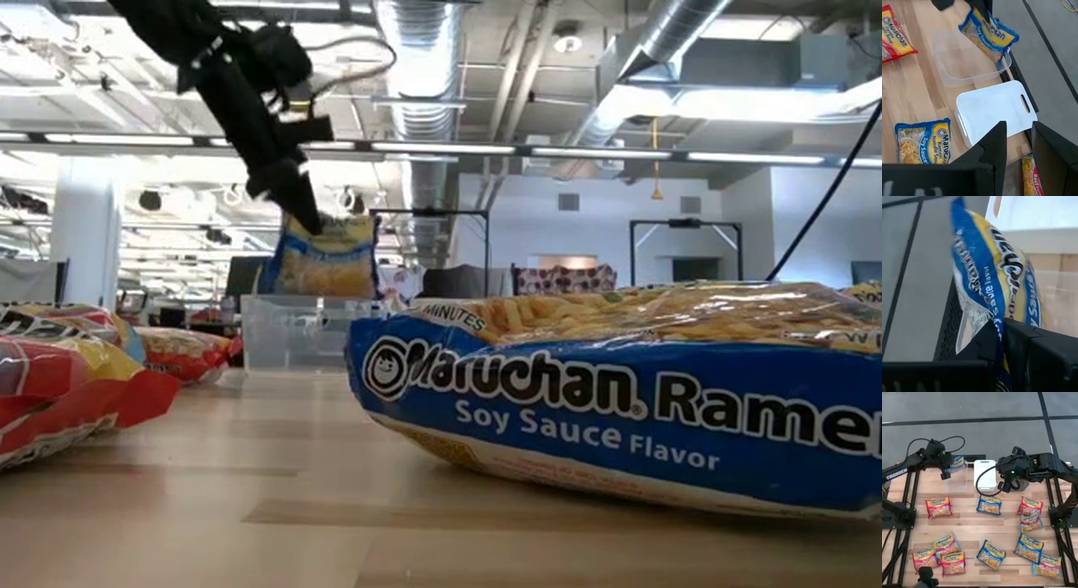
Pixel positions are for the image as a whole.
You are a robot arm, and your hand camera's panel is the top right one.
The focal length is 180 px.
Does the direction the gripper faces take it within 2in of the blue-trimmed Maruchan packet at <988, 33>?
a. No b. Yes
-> a
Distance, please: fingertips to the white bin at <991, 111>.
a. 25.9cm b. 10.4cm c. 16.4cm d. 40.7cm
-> d
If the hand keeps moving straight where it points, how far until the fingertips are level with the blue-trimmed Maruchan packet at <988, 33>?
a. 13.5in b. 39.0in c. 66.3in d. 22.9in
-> a
